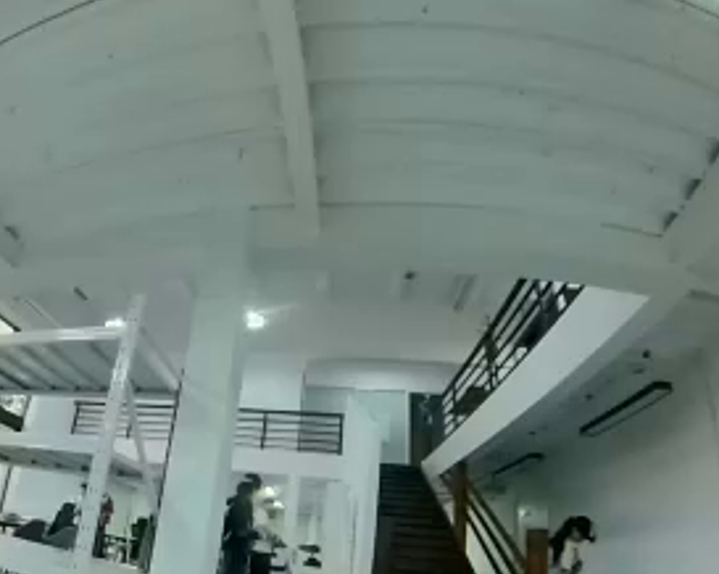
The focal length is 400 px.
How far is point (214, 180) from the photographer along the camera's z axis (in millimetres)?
1959

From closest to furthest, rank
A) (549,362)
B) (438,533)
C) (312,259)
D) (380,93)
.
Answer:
(380,93) < (312,259) < (549,362) < (438,533)

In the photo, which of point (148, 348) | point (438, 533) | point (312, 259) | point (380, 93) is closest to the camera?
point (148, 348)

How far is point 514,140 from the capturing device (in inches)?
74.35

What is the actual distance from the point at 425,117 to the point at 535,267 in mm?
887

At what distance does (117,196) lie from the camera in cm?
192.4

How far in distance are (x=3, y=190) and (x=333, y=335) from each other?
207.84 inches

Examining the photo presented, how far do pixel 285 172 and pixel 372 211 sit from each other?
1.514 feet

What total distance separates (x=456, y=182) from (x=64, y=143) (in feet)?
6.017

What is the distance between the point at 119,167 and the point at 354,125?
3.614 ft

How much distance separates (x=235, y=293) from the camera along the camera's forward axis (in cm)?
180.1

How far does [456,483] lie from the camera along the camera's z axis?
465.5cm

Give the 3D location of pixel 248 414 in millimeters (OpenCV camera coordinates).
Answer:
(-1751, 2070, 6271)

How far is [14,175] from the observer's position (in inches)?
65.31

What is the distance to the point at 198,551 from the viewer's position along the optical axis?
1.142 m

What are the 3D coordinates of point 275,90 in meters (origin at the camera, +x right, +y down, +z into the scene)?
(-0.283, -0.799, 1.646)

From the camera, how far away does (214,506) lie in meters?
1.284

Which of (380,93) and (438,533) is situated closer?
(380,93)

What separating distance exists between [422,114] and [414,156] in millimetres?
206

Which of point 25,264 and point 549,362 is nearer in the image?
point 25,264

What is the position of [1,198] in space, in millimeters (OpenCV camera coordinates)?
(-1889, -679, 1735)

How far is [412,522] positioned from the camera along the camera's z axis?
4.284 metres

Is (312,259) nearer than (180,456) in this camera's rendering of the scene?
No
